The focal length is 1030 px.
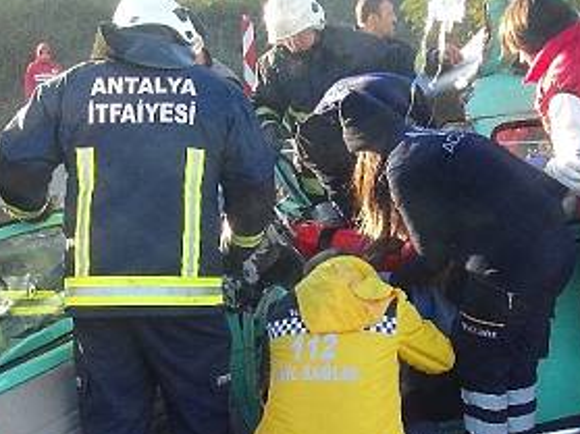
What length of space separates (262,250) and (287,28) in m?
2.42

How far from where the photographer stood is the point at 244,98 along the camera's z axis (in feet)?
10.7

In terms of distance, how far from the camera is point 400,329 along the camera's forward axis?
3.26 m

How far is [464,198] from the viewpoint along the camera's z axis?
3294mm

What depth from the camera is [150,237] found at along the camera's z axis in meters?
3.09

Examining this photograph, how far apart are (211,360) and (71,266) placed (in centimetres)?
51

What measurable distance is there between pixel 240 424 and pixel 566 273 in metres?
1.25

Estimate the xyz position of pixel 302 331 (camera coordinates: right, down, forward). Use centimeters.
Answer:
(4, 35, 318)

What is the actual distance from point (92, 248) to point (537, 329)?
1.48m

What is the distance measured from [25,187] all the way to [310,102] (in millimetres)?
2762

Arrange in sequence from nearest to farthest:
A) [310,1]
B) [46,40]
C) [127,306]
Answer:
[127,306] < [310,1] < [46,40]

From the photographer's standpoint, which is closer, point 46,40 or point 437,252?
point 437,252

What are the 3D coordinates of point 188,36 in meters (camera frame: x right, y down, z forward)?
(-0.32, -0.57, 3.32)

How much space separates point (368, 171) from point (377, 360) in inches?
27.1

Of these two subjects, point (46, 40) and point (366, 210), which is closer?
point (366, 210)

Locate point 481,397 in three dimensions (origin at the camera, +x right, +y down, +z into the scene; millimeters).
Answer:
(662, 626, 3516)

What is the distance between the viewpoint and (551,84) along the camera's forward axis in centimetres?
337

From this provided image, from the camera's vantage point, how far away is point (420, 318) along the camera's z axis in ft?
11.2

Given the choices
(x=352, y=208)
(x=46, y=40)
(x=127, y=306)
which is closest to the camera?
(x=127, y=306)

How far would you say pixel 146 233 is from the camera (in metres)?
3.09

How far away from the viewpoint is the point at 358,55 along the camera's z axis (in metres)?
5.83

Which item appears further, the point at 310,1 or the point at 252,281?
the point at 310,1

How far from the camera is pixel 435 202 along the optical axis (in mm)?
3311
